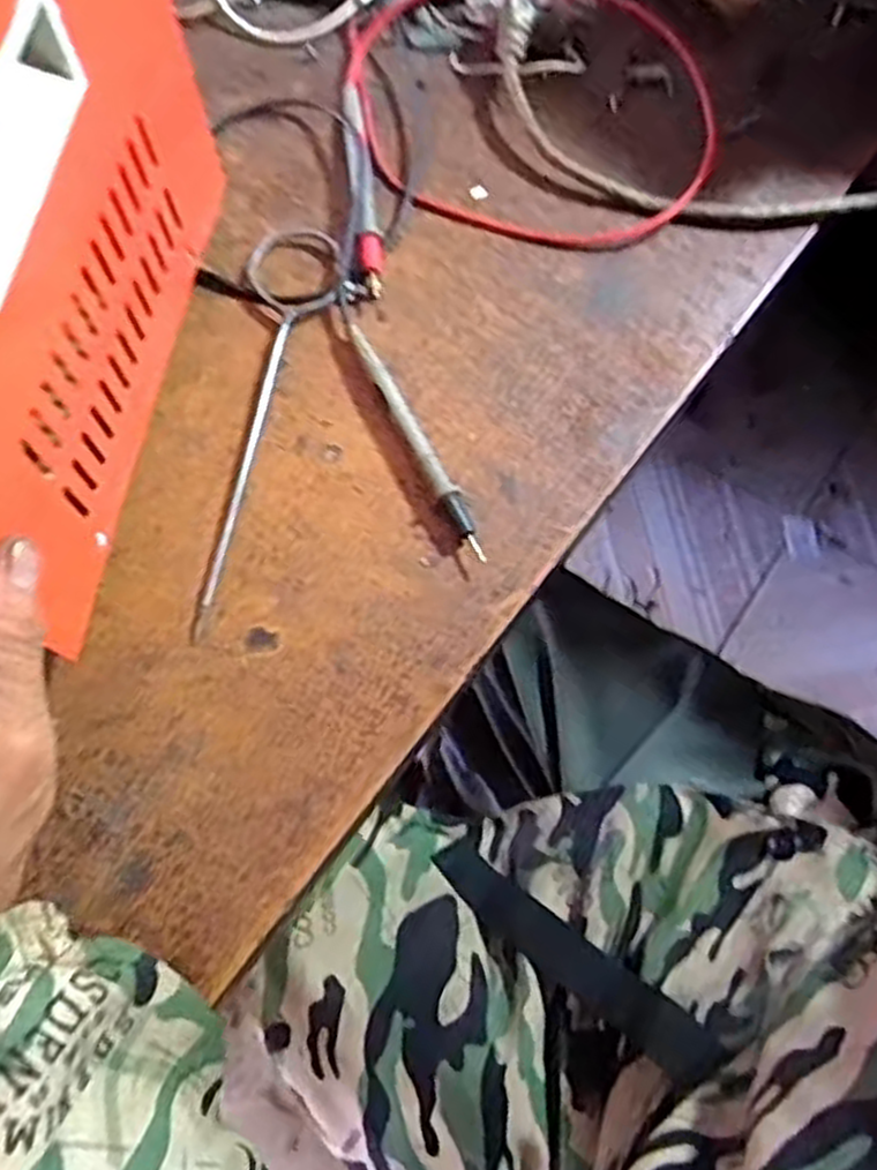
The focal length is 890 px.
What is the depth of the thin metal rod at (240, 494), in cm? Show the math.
Endpoints: (287, 315), (195, 641)
Real size ≈ 14.4 cm
Size in pixels = √((287 - 195)² + (641 - 315)²) = 339 px
Distance from the camera = focal length × real size / size in pixels = 890 × 14.4 / 339 = 37.8 cm
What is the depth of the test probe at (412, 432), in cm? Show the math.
Endpoints: (340, 303), (485, 561)
Real size ≈ 12.7 cm
Size in pixels = √((485 - 340)² + (561 - 303)²) = 296 px
Distance from the camera = focal length × real size / size in pixels = 890 × 12.7 / 296 = 38.2 cm
